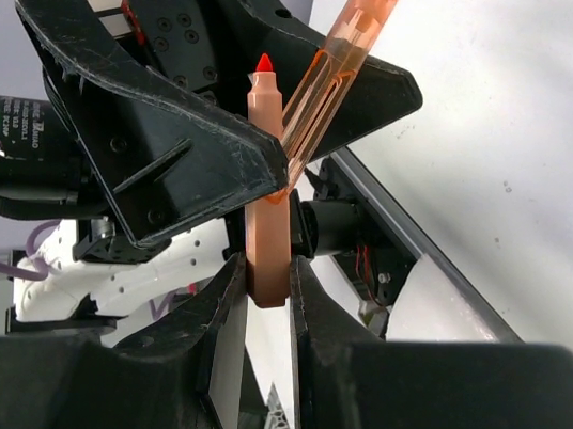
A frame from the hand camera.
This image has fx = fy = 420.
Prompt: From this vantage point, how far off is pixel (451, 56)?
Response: around 33.6 centimeters

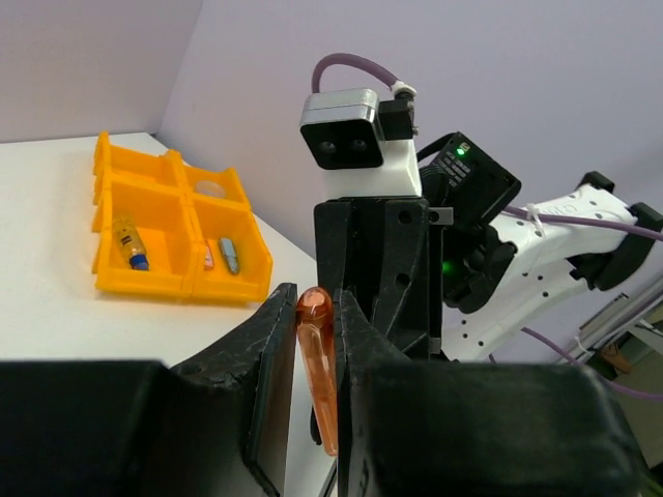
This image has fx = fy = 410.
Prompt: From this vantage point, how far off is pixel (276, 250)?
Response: around 81.3 centimeters

